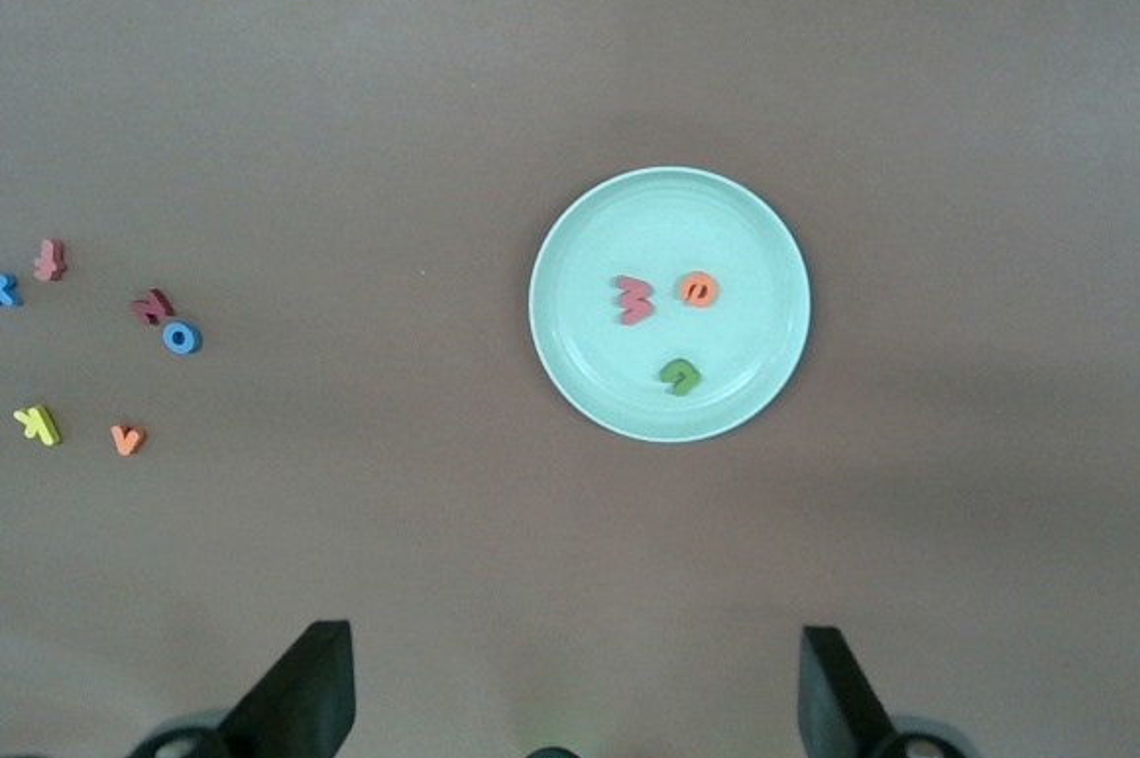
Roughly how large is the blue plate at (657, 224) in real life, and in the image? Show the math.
Real size: about 19.7 cm
Edge pixels: (529, 304), (808, 304)
Apparent size = 808 - 529 = 279 px
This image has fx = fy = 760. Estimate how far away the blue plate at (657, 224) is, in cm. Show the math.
Depth = focal length * real size / apparent size = 760 * 19.7 / 279 = 53.7 cm
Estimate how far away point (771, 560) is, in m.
0.612
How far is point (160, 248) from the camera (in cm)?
57.9
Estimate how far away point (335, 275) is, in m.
0.575
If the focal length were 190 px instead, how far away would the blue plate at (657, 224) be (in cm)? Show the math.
Depth = focal length * real size / apparent size = 190 * 19.7 / 279 = 13.4 cm
